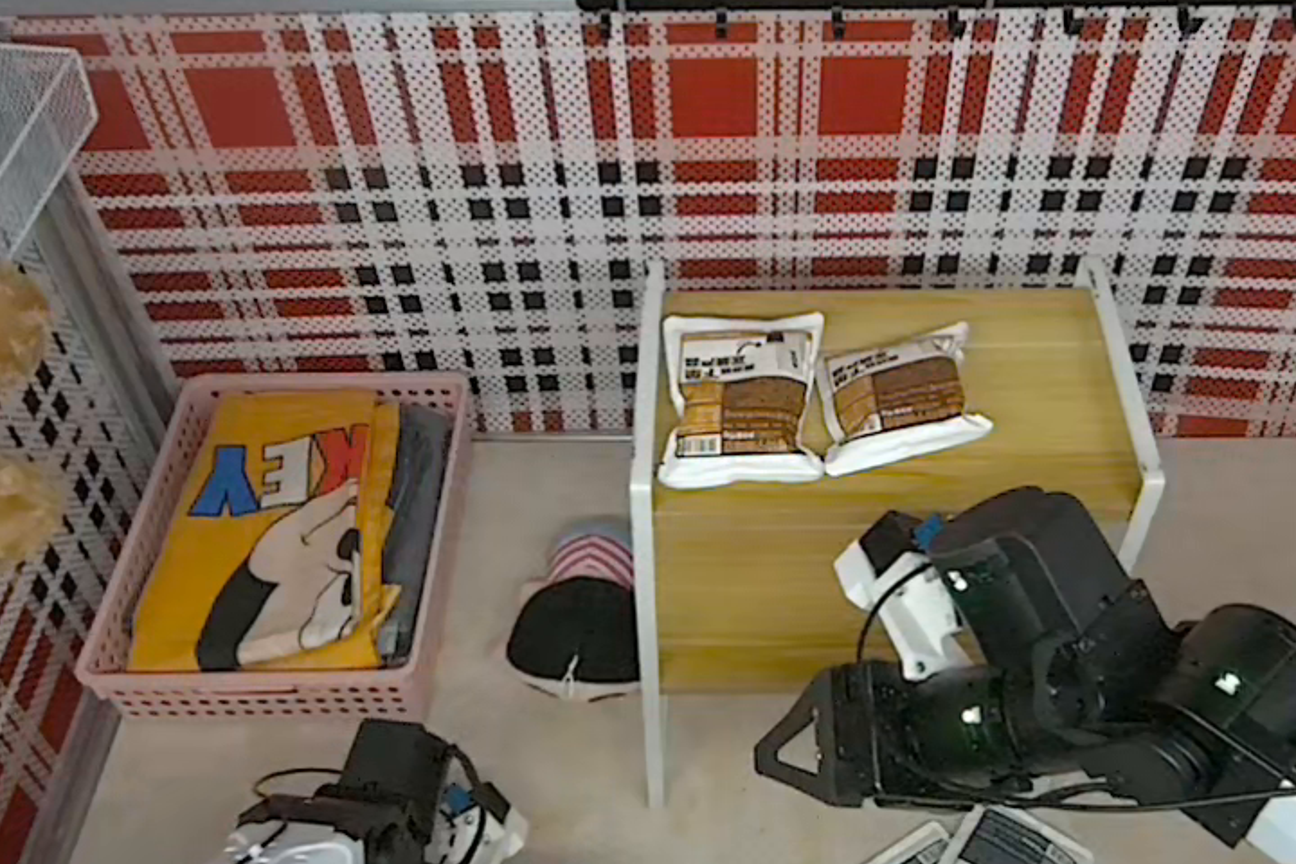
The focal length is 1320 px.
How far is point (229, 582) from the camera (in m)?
1.044
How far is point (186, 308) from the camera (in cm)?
117.2
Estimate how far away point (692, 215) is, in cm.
110.9
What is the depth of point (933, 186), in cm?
108.7
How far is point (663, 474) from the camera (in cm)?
75.0
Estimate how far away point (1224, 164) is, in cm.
106.9
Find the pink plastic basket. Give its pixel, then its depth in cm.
(290, 548), 106.9 cm
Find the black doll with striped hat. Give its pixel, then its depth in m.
(585, 659), 0.985 m
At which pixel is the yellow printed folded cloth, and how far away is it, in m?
(278, 548), 1.068 m
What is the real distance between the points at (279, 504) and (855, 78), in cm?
57.3
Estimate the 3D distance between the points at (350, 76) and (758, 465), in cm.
50.2
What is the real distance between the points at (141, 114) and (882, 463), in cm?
67.6
